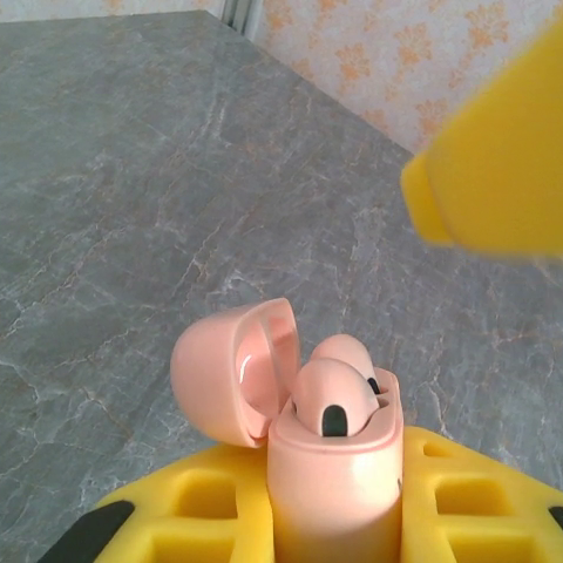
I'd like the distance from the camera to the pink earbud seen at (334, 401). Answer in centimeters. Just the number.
6.5
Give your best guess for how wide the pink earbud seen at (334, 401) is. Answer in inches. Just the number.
0.5
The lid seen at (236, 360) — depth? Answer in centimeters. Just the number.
6.8
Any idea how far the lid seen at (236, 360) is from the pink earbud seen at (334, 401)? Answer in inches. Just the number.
0.6
